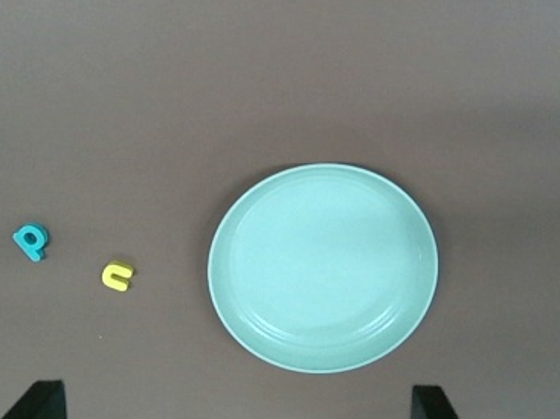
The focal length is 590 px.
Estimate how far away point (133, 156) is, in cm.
50.1
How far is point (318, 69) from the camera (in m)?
0.482
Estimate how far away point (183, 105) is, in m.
0.489
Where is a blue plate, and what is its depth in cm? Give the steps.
Position in the image: (325, 253)
Edges: (208, 268), (437, 268)
Size in pixels = 437 − 208 = 229 px
Real size ≈ 19.7 cm
Distance = focal length × real size ÷ size in pixels = 590 × 19.7 ÷ 229 = 50.8 cm
